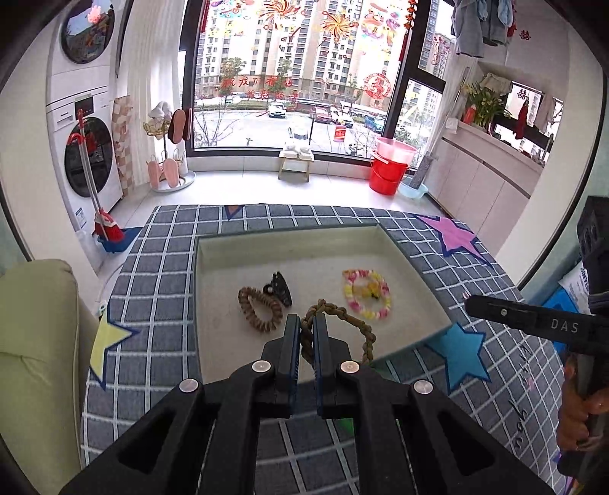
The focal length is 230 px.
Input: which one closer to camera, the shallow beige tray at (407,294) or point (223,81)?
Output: the shallow beige tray at (407,294)
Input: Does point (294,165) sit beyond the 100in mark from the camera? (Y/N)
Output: N
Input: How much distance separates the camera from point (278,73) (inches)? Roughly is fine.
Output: about 55in
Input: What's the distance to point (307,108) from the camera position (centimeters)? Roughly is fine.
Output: about 166cm
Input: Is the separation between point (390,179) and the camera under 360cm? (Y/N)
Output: Y
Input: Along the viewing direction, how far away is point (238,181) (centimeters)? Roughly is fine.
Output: about 170cm
